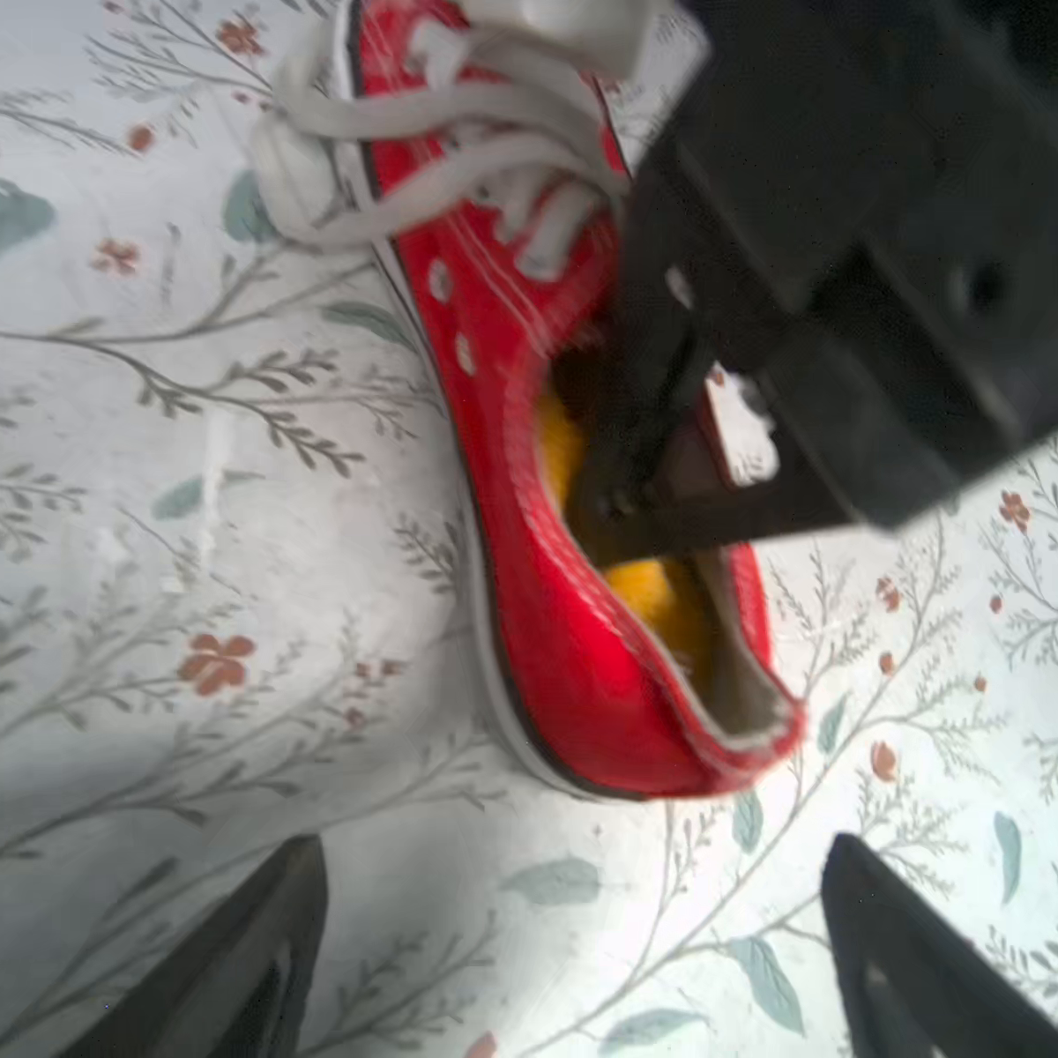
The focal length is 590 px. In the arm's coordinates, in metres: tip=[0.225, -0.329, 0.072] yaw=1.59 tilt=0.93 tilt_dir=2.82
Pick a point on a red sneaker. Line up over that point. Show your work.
Red sneaker: pixel (642, 699)
Going straight down, the gripper lands at: (473, 839)
Offset right in the picture ≈ 0.012 m
Offset up in the picture ≈ 0.024 m
Picture right, in the arm's axes = (cos(yaw), sin(yaw)) = (cos(1.59), sin(1.59)) = (-0.019, 1.000)
Picture up, in the arm's axes = (-sin(yaw), cos(yaw)) = (-1.000, -0.019)
Move = offset right × picture right + offset up × picture up = 0.012 × (-0.019, 1.000) + 0.024 × (-1.000, -0.019) = (-0.024, 0.012) m
Goal = tip + move = (0.225, -0.329) + (-0.024, 0.012) = (0.201, -0.317) m
Distance to move = √((-0.024)² + 0.012²) = 0.027 m
Lined up before the move (within 0.02 m)? 0.027 ≥ 0.02, so no
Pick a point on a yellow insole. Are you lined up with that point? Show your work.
Yellow insole: pixel (659, 585)
Going straight down, the gripper lands at: (473, 839)
Offset right in the picture ≈ 0.025 m
Offset up in the picture ≈ 0.048 m
Picture right, in the arm's axes = (cos(yaw), sin(yaw)) = (cos(1.59), sin(1.59)) = (-0.019, 1.000)
Picture up, in the arm's axes = (-sin(yaw), cos(yaw)) = (-1.000, -0.019)
Move = offset right × picture right + offset up × picture up = 0.025 × (-0.019, 1.000) + 0.048 × (-1.000, -0.019) = (-0.048, 0.024) m
Goal = tip + move = (0.225, -0.329) + (-0.048, 0.024) = (0.177, -0.305) m
Distance to move = √((-0.048)² + 0.024²) = 0.054 m
Lined up (within 0.02 m)? 0.054 ≥ 0.02, so no
